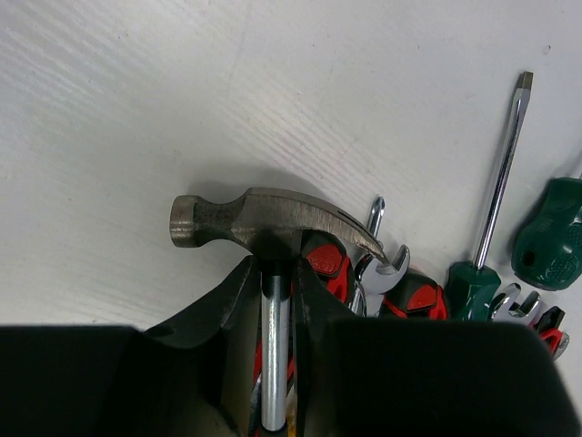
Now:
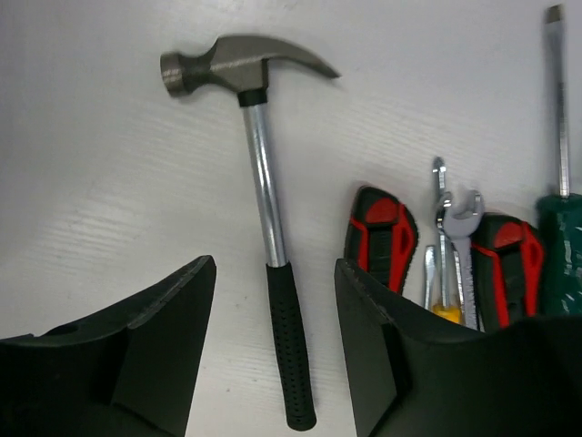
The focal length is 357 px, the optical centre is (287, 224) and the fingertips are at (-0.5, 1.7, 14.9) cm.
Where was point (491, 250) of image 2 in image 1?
[402, 311]
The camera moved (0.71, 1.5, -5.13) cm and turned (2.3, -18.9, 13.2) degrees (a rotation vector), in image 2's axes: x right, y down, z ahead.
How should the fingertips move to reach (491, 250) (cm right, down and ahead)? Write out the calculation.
Same point in image 1: (402, 311)
Lens distortion: small
Without the rotation = (402, 311) rotated by (-2.3, 18.9, -13.2) degrees = (579, 295)
Disparity in x = 579 - 491 = 88 px
Pixels from centre = 579 - 287 = 292 px
Depth = (focal length * move right - pixels from centre * move ahead) / disparity = (357 * 0.71 - 292 * (-5.13)) / 88 = (253.47 - (-1497.96)) / 88 = 1751.43 / 88 = 19.9 cm
Right of the camera = (x - centre x) * depth / focal length = (491 - 287) * 19.9 / 357 = 11.4 cm
Down from the camera = (y - centre y) * depth / focal length = (250 - 224) * 19.9 / 357 = 1.4 cm
From the fingertips = (right, down, depth) - fingertips = (11.4, 1.4, 19.9) - (-0.5, 1.7, 14.9) = (11.9, -0.3, 5.0) cm
Between the fingers? no
